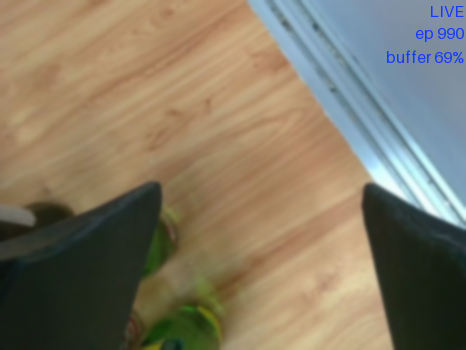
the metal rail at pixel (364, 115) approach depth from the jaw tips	201 mm.
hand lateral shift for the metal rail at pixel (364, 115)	Right 110 mm.
